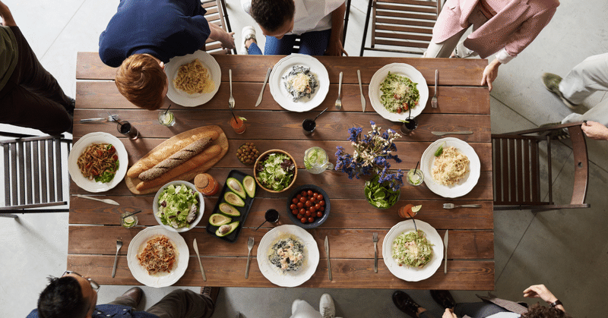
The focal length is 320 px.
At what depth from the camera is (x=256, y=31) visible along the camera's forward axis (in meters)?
3.44

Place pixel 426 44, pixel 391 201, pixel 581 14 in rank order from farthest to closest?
1. pixel 581 14
2. pixel 426 44
3. pixel 391 201

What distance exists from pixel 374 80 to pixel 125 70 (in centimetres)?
146

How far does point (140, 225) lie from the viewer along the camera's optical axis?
6.62ft

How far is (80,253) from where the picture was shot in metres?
2.00

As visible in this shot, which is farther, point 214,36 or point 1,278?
point 1,278

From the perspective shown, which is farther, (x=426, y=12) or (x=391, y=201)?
(x=426, y=12)

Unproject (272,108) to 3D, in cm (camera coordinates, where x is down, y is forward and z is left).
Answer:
(-33, 212, 21)

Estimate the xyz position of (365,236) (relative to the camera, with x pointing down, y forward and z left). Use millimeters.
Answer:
(489, 2008, -391)

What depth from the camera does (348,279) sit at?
77.6 inches

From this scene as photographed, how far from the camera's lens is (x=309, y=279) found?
1961mm

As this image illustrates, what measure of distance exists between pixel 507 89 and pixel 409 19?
135 cm

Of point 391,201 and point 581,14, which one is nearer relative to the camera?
point 391,201

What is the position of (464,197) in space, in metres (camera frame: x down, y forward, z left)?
(0.25, 2.03, -1.02)

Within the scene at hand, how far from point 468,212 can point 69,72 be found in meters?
3.95

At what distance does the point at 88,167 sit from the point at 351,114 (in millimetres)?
1708

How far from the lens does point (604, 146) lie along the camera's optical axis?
314 centimetres

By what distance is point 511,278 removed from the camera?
3002 mm

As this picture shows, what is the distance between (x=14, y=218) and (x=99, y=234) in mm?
1884

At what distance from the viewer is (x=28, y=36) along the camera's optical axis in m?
3.37

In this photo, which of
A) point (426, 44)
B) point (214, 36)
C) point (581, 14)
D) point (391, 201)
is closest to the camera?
point (391, 201)

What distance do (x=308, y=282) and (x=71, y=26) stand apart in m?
3.62

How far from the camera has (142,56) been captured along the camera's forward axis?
5.65ft
